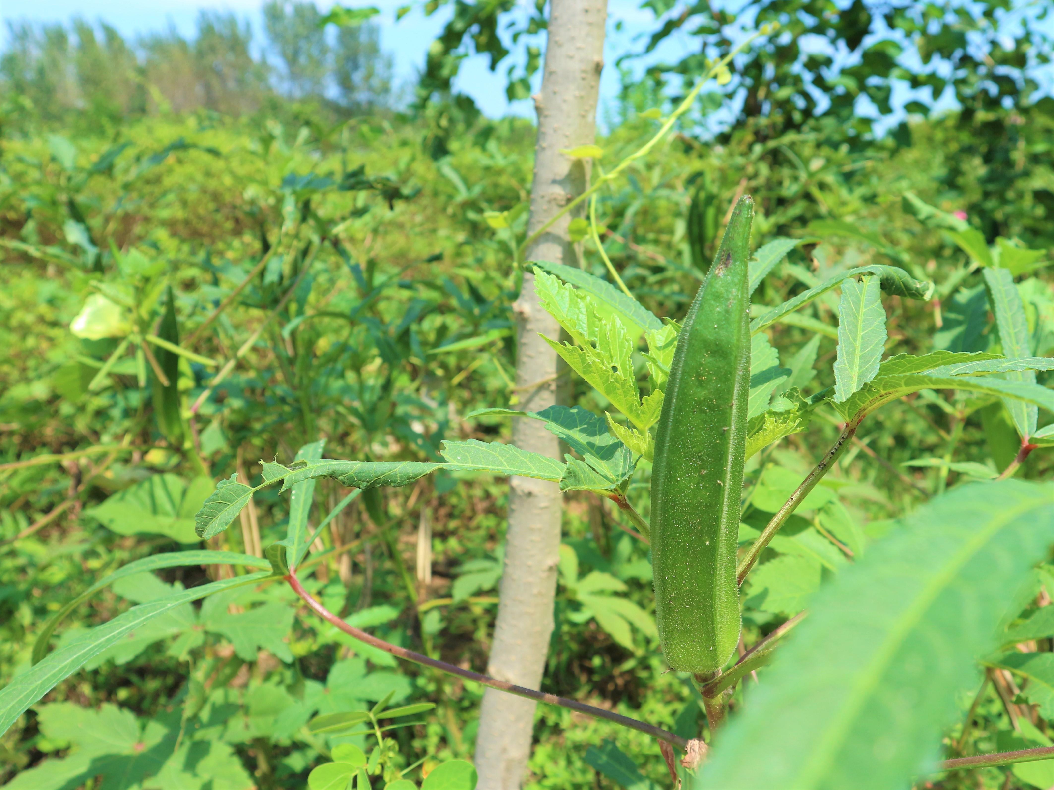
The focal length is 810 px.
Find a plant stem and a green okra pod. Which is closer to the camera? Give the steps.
Plant stem: pixel (482, 678), depth ≈ 27.2 cm
Green okra pod: pixel (702, 462), depth ≈ 21.6 cm
Compare the depths: 21.6 < 27.2
Answer: green okra pod
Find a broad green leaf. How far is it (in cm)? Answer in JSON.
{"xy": [136, 570], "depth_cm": 29.8}
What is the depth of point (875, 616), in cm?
13.8
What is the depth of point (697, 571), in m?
0.224
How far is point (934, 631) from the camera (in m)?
0.137
